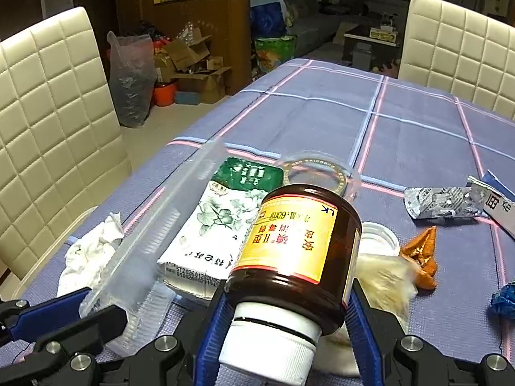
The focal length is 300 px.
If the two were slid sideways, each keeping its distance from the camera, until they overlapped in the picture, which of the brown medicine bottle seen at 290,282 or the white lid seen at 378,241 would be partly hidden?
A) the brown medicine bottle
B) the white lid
B
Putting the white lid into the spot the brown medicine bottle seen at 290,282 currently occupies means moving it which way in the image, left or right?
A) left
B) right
A
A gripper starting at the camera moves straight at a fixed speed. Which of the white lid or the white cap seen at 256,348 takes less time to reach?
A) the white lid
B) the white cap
B
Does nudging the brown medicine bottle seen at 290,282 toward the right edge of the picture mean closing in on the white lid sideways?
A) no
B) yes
B
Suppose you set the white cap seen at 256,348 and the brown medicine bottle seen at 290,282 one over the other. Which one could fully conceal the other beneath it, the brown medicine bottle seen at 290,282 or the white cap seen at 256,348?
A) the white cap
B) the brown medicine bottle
B
